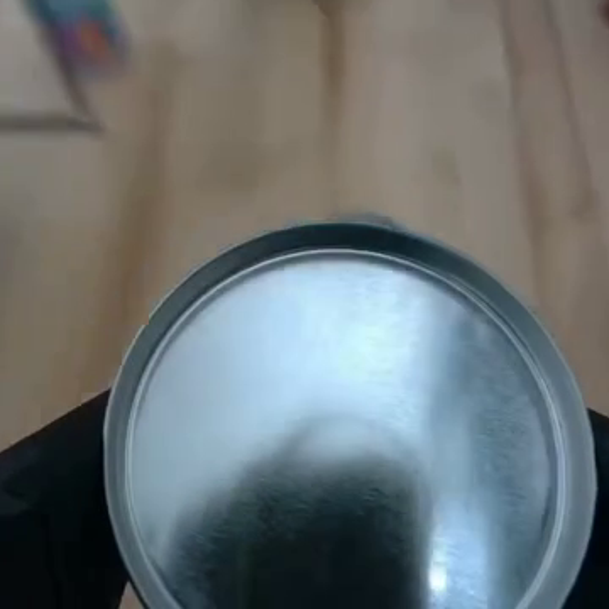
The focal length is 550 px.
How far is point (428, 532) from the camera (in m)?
0.08
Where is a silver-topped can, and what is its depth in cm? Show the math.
Position in the image: (345, 430)
Edge pixels: (107, 416), (587, 416)
Apparent span = 587 - 107 = 480 px
Real span ≈ 6.8 cm
Depth = focal length · real span / apparent span = 550 · 6.8 / 480 = 7.8 cm
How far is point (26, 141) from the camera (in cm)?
42.5
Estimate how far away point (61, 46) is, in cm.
42.9
